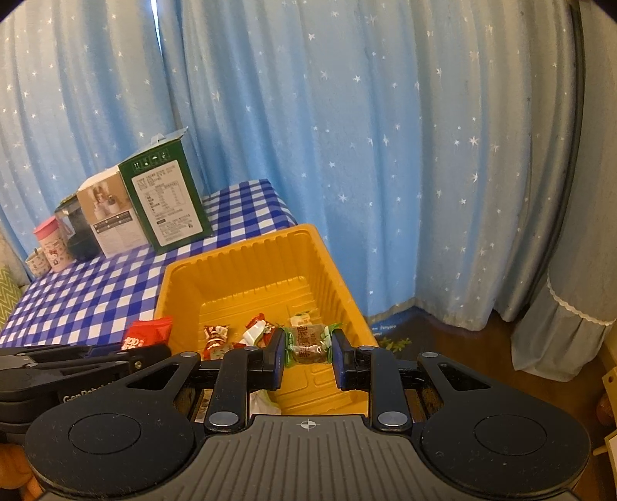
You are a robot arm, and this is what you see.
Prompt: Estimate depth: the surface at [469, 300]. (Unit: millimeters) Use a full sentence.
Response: From the viewpoint of this photo, the surface at [469, 300] is 1006 mm away.

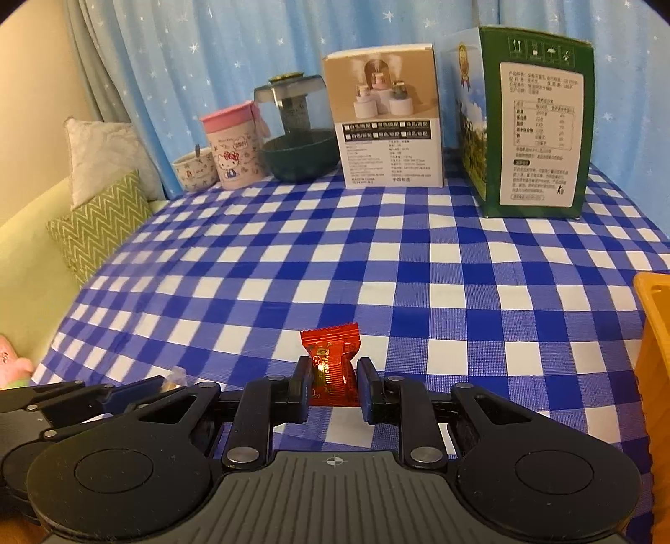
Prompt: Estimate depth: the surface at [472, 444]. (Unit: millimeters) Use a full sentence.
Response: From the viewpoint of this photo, the surface at [472, 444] is 64 mm away.

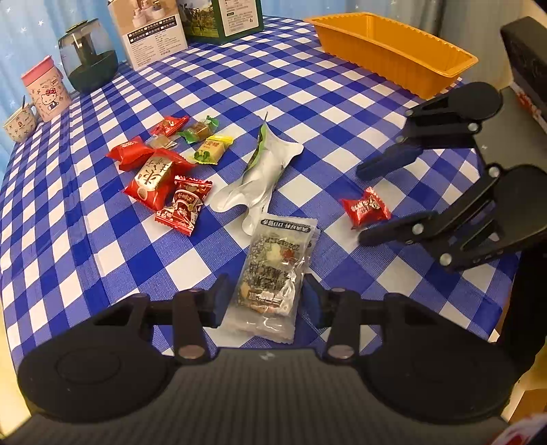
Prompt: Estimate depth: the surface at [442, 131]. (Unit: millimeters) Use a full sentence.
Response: From the viewpoint of this photo, the surface at [442, 131] is 143 mm away.

